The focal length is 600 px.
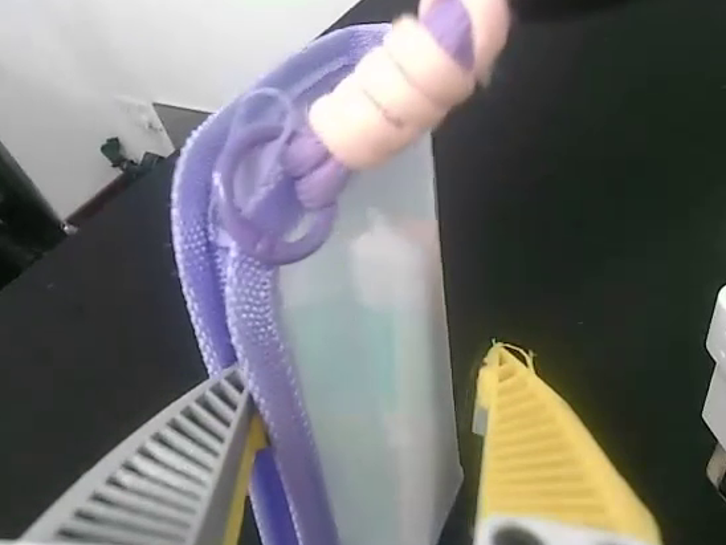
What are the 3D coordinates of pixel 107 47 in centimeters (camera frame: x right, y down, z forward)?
(-64.2, -56.7, 147.9)

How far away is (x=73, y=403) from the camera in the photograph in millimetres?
399

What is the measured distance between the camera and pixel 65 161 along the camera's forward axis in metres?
1.666

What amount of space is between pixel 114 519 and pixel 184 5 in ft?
4.414

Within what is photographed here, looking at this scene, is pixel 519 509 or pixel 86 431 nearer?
pixel 519 509

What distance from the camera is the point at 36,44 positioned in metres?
1.498

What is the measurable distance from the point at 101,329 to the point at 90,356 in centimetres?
2.3

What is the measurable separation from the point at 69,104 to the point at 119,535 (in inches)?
69.87

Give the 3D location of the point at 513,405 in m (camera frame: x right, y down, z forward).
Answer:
(0.028, 0.025, 0.115)

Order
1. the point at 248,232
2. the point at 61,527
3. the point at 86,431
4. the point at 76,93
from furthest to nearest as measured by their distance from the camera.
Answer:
the point at 76,93 → the point at 86,431 → the point at 248,232 → the point at 61,527

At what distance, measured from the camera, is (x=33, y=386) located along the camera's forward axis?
419mm

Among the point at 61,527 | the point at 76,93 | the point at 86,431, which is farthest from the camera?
the point at 76,93

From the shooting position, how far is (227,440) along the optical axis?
0.340 feet

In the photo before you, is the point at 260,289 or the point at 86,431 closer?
the point at 260,289

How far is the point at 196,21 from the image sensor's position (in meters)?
1.259

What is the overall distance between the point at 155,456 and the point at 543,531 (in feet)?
0.192

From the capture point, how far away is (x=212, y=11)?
1209mm

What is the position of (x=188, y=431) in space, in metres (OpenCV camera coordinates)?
(-0.030, 0.027, 0.104)

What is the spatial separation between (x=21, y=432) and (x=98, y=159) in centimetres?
148.9

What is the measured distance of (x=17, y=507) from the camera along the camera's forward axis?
355 mm

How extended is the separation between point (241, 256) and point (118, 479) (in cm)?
4.4

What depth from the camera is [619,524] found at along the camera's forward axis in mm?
88

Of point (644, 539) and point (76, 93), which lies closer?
point (644, 539)
